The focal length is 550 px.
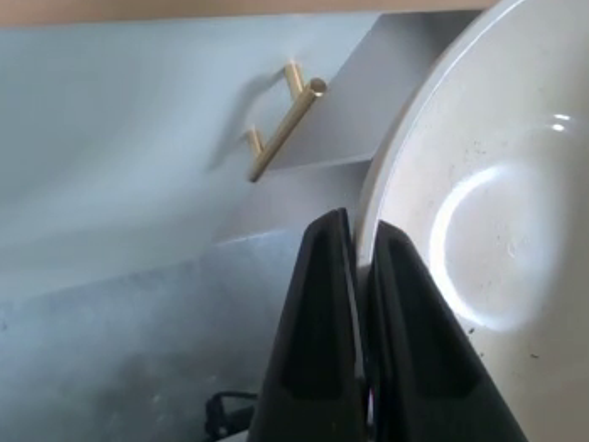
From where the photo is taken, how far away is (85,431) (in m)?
0.808

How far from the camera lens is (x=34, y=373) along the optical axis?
799 mm

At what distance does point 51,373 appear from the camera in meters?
0.807

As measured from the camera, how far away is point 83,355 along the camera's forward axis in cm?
83.1

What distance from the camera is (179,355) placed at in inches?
35.08

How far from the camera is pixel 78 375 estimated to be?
82.3 cm

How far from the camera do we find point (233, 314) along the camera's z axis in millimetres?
947

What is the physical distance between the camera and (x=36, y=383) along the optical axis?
0.796 metres
